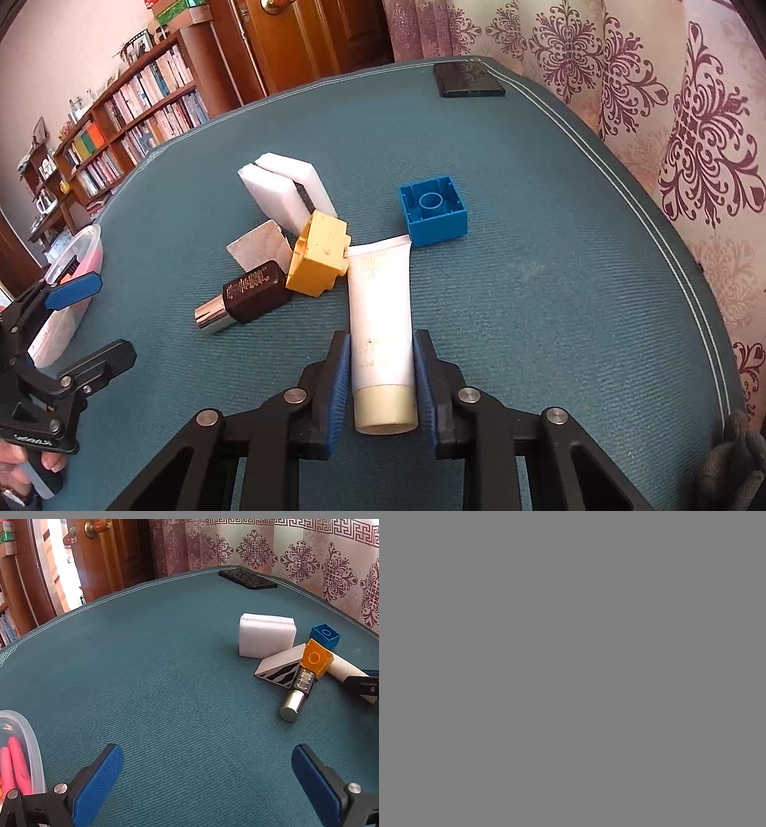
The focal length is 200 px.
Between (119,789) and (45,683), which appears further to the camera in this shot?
(45,683)

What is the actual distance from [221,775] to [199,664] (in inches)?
4.88

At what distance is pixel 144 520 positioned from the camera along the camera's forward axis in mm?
767

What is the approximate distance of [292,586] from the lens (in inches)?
15.88

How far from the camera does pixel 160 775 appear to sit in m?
0.133

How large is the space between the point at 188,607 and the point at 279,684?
0.221 metres

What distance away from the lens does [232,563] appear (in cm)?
58.0

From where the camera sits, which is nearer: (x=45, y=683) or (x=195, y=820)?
(x=195, y=820)

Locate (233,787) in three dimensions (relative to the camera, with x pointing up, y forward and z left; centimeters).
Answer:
(-7.9, 12.1, -2.9)

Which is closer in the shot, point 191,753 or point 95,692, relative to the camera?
point 191,753

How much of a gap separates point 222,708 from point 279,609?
0.776 feet

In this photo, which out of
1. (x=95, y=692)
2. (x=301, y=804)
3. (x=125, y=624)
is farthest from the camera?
(x=125, y=624)

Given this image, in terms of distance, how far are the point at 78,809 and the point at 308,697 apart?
19.9 centimetres

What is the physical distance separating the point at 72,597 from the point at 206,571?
2.572m

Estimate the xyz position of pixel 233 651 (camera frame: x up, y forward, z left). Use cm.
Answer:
(2.5, 23.3, -5.2)

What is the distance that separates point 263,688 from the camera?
186mm

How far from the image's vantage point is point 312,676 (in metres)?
0.164

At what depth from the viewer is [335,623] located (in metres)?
0.275

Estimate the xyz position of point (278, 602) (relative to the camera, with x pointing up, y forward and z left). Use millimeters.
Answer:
(137, 336, -165)

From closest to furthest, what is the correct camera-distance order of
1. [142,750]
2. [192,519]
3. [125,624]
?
[142,750], [125,624], [192,519]

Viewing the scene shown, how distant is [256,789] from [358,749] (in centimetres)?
10.3

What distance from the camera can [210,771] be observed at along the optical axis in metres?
0.131

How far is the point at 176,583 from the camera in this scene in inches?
17.69
